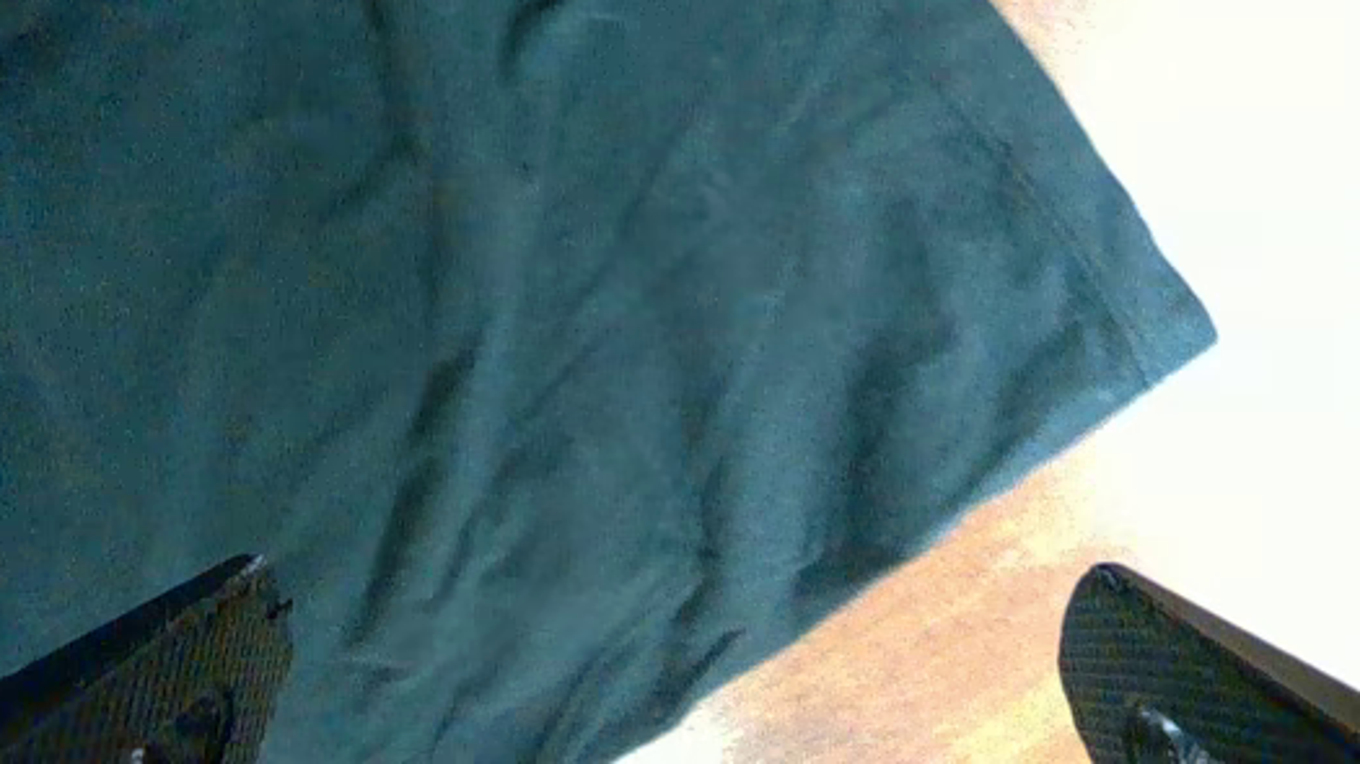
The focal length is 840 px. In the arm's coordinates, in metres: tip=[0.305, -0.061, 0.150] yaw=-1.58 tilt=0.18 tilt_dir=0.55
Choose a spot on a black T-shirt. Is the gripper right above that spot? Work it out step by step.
Black T-shirt: pixel (506, 247)
Where the gripper would land: (727, 265)
Offset right in the picture ≈ -0.067 m
Offset up in the picture ≈ 0.003 m
Picture right, in the arm's axes = (cos(yaw), sin(yaw)) = (cos(-1.58), sin(-1.58)) = (-0.009, -1.000)
Picture up, in the arm's axes = (-sin(yaw), cos(yaw)) = (1.000, -0.009)
Move = offset right · picture right + offset up · picture up = -0.067 · (-0.009, -1.000) + 0.003 · (1.000, -0.009) = (0.004, 0.067) m
Target = tip + move = (0.305, -0.061) + (0.004, 0.067) = (0.309, 0.006) m
Length of the move = √(0.004² + 0.067²) = 0.067 m
Lined up (within 0.02 m)? 0.067 ≥ 0.02, so no
